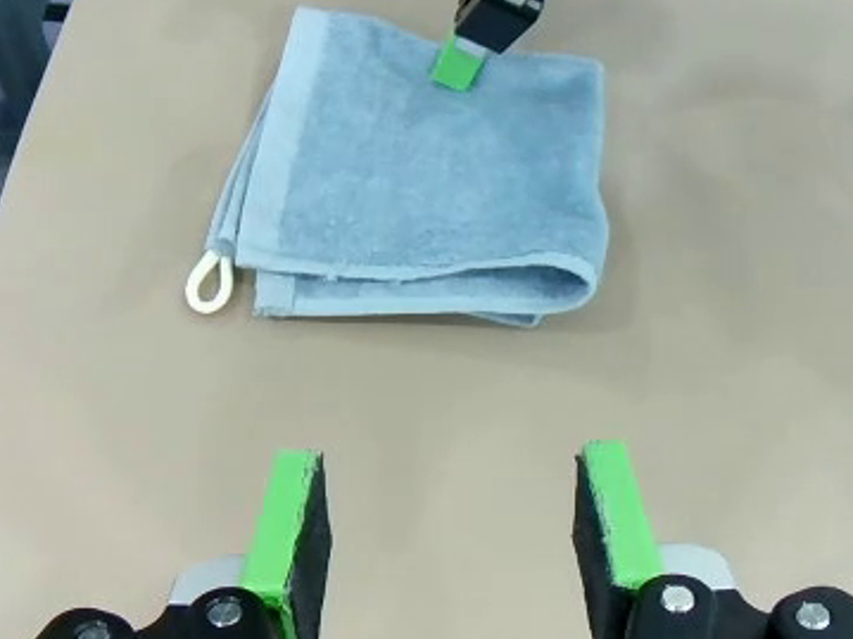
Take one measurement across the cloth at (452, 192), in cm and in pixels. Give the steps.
True span: about 19.1 cm
Edge pixels: (244, 152), (603, 221)
Apparent span = sqrt((603 - 244)^2 + (221 - 152)^2) = 366 px
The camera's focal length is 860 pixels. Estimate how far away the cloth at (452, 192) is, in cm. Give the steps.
Depth = focal length * true span / apparent span = 860 * 19.1 / 366 = 44.9 cm
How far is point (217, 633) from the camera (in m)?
0.093
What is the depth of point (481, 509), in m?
0.367
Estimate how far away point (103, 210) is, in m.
0.423
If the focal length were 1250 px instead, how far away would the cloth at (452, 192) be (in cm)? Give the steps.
Depth = focal length * true span / apparent span = 1250 * 19.1 / 366 = 65.2 cm
